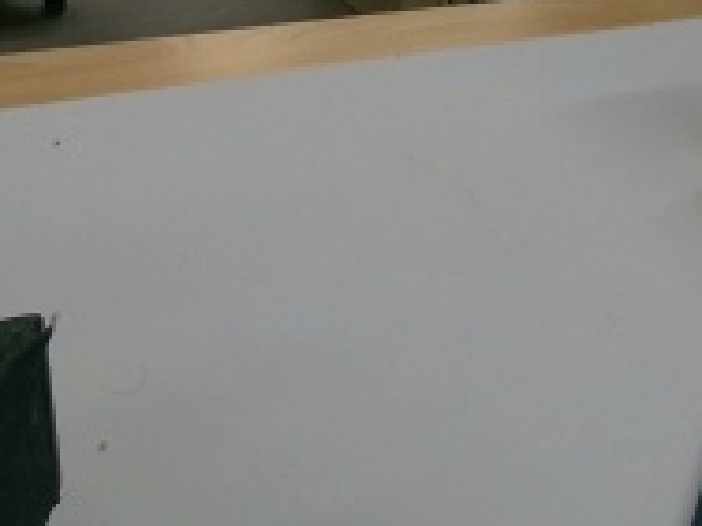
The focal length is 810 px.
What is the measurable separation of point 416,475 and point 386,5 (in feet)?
5.542

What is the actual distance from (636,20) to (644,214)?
0.284 meters

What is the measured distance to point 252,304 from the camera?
0.968 feet

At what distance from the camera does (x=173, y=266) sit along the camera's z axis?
1.003ft

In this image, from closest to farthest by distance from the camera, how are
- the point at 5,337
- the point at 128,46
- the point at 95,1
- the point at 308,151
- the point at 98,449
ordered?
the point at 5,337, the point at 98,449, the point at 308,151, the point at 128,46, the point at 95,1

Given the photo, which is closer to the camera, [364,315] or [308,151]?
[364,315]

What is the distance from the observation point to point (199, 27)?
178.8 cm

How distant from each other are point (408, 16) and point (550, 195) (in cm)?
23.1

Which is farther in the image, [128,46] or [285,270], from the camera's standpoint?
[128,46]

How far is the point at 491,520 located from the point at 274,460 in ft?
0.219

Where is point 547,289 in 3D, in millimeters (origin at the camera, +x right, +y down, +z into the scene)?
(77, 11, 327)

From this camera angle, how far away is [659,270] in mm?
346

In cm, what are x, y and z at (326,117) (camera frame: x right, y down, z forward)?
(-1.3, -7.2, 40.7)

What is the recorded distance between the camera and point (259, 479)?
237 millimetres

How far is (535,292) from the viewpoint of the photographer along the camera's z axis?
0.323 meters

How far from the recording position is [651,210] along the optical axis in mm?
381

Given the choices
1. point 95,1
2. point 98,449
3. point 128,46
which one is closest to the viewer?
point 98,449

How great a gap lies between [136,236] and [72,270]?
0.100 ft

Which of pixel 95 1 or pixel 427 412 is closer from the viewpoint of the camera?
pixel 427 412

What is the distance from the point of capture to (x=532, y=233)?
354 millimetres

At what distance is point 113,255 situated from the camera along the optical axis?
0.305m

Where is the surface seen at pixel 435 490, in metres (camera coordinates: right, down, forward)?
(0.025, 0.069, 0.244)

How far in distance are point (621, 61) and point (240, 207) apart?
28.7 centimetres
